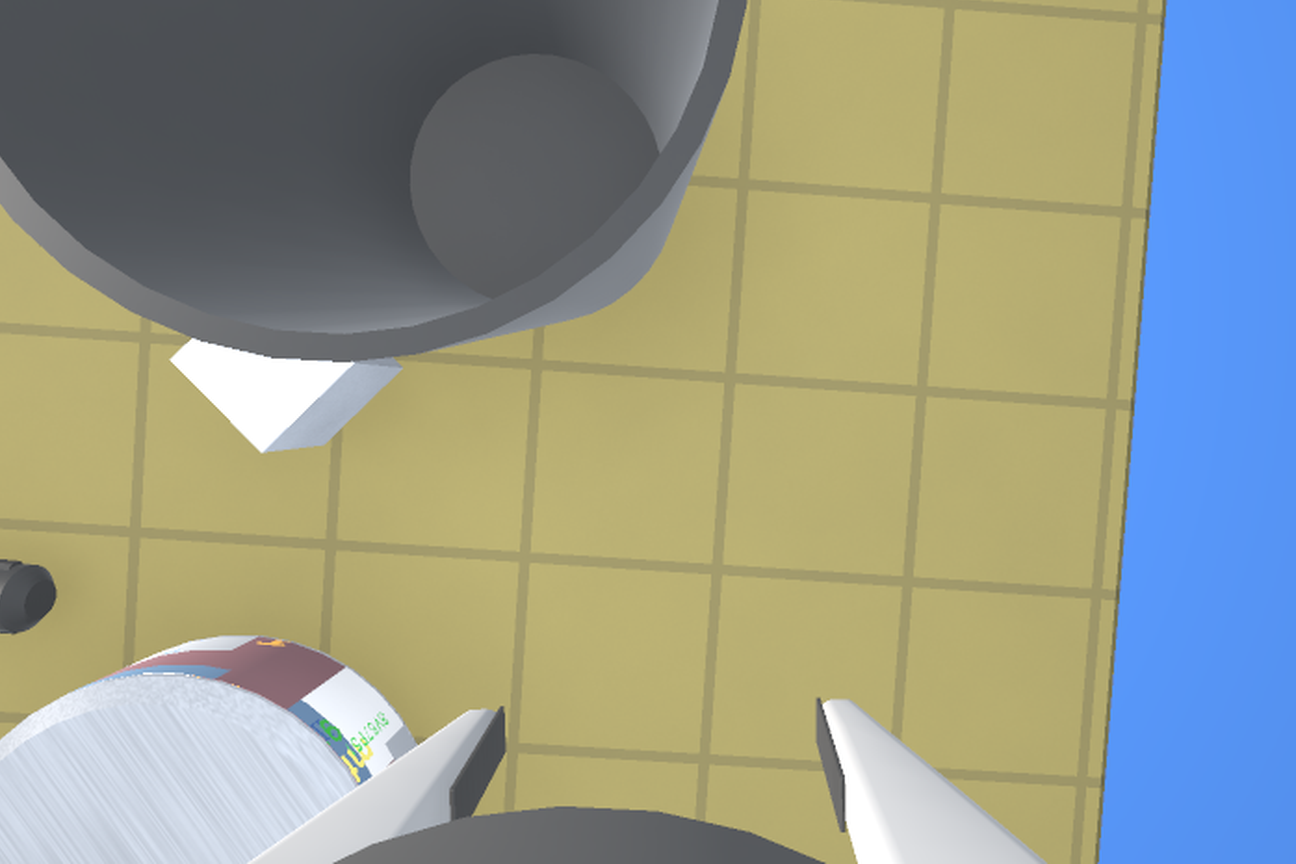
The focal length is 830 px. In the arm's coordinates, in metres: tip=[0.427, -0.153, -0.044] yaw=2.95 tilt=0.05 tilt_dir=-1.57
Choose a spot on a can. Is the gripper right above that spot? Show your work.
Can: at (179, 759)
Spot straight below the gripper: (677, 639)
Gap right in the picture: about -0.091 m
Gap up in the picture: about -0.009 m
Picture right, in the arm's axes = (cos(yaw), sin(yaw)) = (cos(2.95), sin(2.95)) = (-0.982, 0.190)
Picture up, in the arm's axes = (-sin(yaw), cos(yaw)) = (-0.190, -0.982)
Move = gap right * picture right + gap up * picture up = -0.091 * (-0.982, 0.190) + (-0.009) * (-0.190, -0.982) = (0.091, -0.008) m
Goal = tip + move = (0.427, -0.153) + (0.091, -0.008) = (0.518, -0.161) m
Length of the move = sqrt(0.091^2 + (-0.008)^2) = 0.091 m
Lined up (within 0.02 m)? 0.091 >= 0.02, so no
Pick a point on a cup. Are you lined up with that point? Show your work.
Cup: at (344, 142)
Spot straight below the gripper: (677, 639)
Gap right in the picture: about -0.060 m
Gap up in the picture: about 0.105 m
Picture right, in the arm's axes = (cos(yaw), sin(yaw)) = (cos(2.95), sin(2.95)) = (-0.982, 0.190)
Picture up, in the arm's axes = (-sin(yaw), cos(yaw)) = (-0.190, -0.982)
Move = gap right * picture right + gap up * picture up = -0.060 * (-0.982, 0.190) + 0.105 * (-0.190, -0.982) = (0.039, -0.115) m
Goal = tip + move = (0.427, -0.153) + (0.039, -0.115) = (0.466, -0.268) m
Length of the move = sqrt(0.039^2 + (-0.115)^2) = 0.121 m
Lined up (within 0.02 m)? 0.121 >= 0.02, so no
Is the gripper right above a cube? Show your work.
Cube: at (283, 392)
Spot straight below the gripper: (677, 639)
Gap right in the picture: about -0.074 m
Gap up in the picture: about 0.058 m
Picture right, in the arm's axes = (cos(yaw), sin(yaw)) = (cos(2.95), sin(2.95)) = (-0.982, 0.190)
Picture up, in the arm's axes = (-sin(yaw), cos(yaw)) = (-0.190, -0.982)
Move = gap right * picture right + gap up * picture up = -0.074 * (-0.982, 0.190) + 0.058 * (-0.190, -0.982) = (0.062, -0.071) m
Goal = tip + move = (0.427, -0.153) + (0.062, -0.071) = (0.489, -0.224) m
Length of the move = sqrt(0.062^2 + (-0.071)^2) = 0.094 m
Lined up (within 0.02 m)? 0.094 >= 0.02, so no
